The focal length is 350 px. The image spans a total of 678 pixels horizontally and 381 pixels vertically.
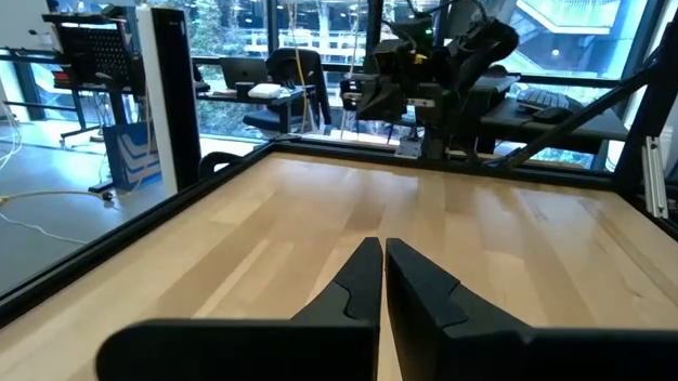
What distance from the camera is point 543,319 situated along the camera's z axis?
1.124 feet

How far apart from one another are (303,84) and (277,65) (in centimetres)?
32.7

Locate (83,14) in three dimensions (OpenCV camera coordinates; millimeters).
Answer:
(-1705, -1176, 2338)

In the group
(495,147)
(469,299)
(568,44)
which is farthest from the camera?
(568,44)

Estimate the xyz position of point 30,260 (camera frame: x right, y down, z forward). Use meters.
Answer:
(-1.643, 0.373, 1.857)

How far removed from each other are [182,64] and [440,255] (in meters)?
1.270

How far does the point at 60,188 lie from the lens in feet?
8.767

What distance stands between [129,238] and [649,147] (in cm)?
84.3

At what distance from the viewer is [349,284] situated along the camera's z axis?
0.239ft

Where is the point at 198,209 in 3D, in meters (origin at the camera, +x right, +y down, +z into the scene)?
(-0.214, 0.029, 0.534)

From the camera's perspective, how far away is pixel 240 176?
662 millimetres

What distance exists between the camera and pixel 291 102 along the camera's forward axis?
8.093 feet

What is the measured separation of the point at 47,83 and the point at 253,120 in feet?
8.453

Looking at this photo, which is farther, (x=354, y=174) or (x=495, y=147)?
(x=495, y=147)

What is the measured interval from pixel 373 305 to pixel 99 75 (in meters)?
3.080

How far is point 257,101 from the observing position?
6.810 ft

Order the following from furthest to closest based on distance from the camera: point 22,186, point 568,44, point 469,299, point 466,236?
point 568,44 > point 22,186 > point 466,236 > point 469,299

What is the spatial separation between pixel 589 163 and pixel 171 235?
99.7 cm

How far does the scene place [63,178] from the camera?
2.864 metres

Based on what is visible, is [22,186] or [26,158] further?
[26,158]

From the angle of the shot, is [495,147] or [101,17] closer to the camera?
[495,147]

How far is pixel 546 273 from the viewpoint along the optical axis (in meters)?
0.415

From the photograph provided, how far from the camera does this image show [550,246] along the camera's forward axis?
475mm
